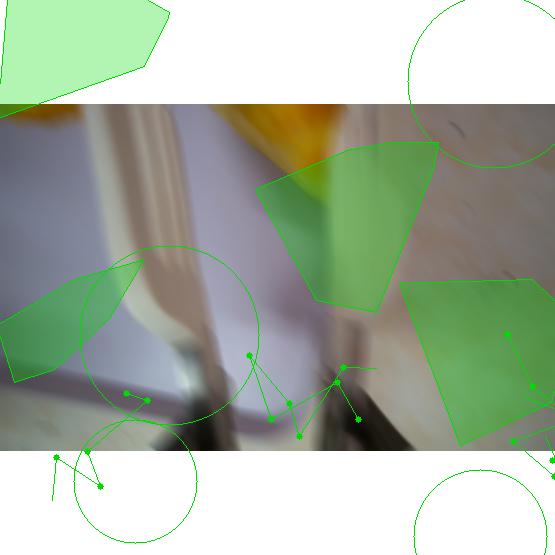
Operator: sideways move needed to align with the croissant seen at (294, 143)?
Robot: Right by 0.8 centimetres
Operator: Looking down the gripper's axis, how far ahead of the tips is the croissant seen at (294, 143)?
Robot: 5.0 centimetres
